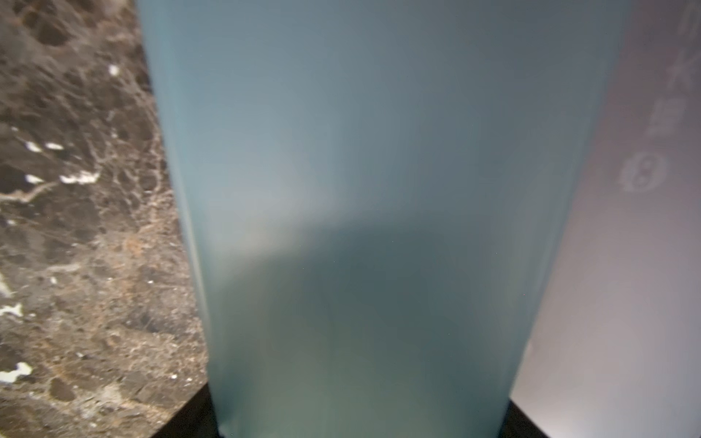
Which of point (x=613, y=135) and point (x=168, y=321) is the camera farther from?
Point (x=168, y=321).
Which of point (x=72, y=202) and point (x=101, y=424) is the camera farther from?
Point (x=101, y=424).
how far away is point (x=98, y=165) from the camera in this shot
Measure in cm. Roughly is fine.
~10cm.
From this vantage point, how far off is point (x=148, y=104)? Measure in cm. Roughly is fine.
~9cm.
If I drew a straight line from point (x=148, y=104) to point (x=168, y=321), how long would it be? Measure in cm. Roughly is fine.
~9cm.
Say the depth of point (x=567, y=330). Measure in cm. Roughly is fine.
~10cm.
